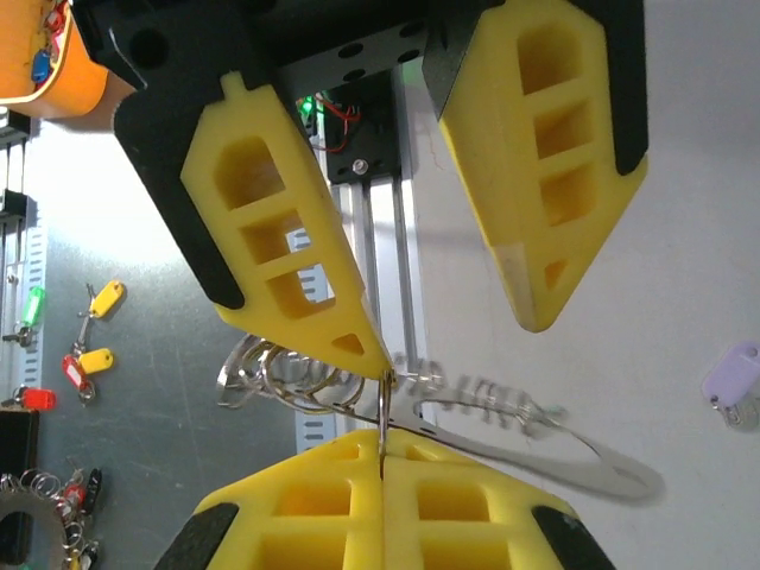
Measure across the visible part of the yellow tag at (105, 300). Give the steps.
Physical size ≈ 4.7 cm
Opposite edges: (93, 314), (121, 283)
Size in the image = √((121 − 93)² + (314 − 283)²) = 42 px
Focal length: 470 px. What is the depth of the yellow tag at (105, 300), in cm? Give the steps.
Depth = focal length × physical size ÷ size in the image = 470 × 4.7 ÷ 42 = 52.6 cm
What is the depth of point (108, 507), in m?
0.478
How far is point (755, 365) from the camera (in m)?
0.306
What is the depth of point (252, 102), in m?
0.075
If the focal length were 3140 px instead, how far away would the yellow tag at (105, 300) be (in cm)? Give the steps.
Depth = focal length × physical size ÷ size in the image = 3140 × 4.7 ÷ 42 = 351.4 cm
